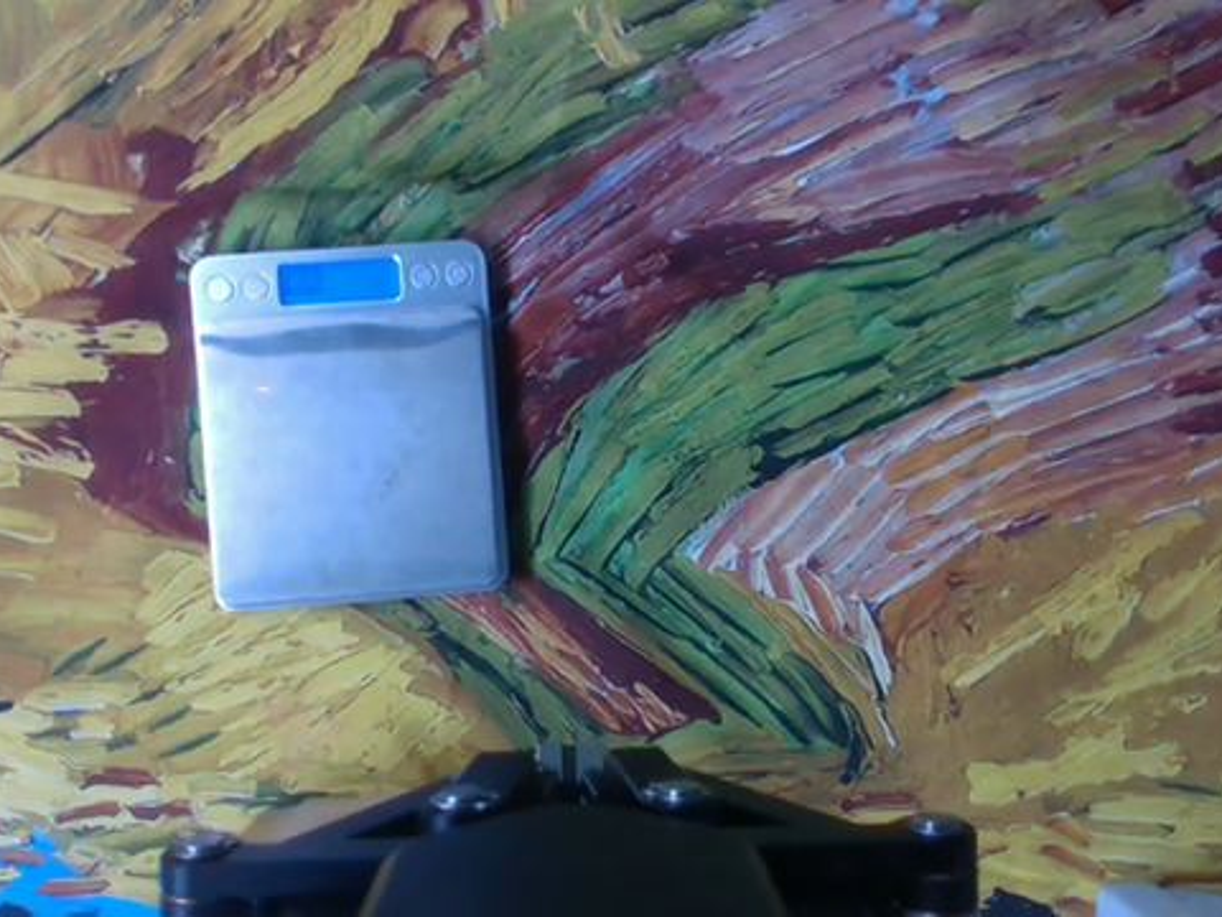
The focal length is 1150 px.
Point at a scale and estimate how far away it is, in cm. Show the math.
Pixel: (352, 419)
Edge pixels: (336, 249), (363, 602)
Size in the image = sqrt((363 - 336)^2 + (602 - 249)^2) = 354 px
Actual size ≈ 12.2 cm
Distance = focal length * actual size / size in the image = 1150 * 12.2 / 354 = 39.6 cm
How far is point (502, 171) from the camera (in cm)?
40.5
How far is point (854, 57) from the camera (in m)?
0.409
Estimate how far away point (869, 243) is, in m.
0.409
